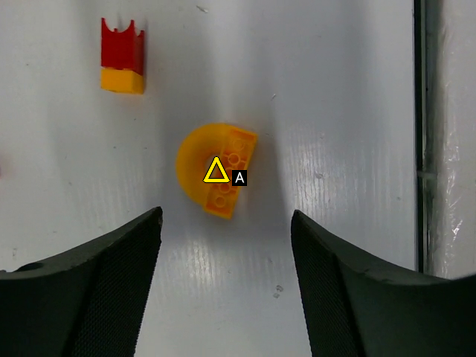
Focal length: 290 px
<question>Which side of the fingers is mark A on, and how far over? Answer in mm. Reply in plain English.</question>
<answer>Taken left-right from the claw, mark A is located 5 mm left.</answer>
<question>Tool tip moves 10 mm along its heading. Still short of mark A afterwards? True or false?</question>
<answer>True.</answer>
